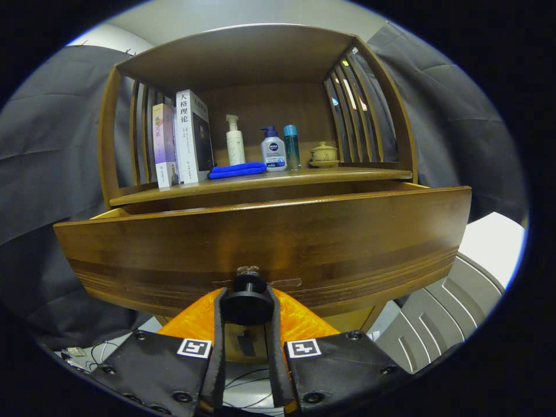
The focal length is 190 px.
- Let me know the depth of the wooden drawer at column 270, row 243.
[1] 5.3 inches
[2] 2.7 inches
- 1
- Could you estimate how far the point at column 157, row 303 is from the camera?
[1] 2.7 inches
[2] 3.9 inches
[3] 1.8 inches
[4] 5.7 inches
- 4
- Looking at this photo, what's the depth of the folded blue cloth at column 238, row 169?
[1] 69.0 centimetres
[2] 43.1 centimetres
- 2
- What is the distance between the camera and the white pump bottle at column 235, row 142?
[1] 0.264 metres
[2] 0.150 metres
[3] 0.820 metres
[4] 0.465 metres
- 4
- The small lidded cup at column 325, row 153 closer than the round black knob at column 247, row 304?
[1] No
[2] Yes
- 1
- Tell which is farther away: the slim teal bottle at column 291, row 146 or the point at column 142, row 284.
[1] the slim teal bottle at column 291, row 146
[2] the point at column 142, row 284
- 1
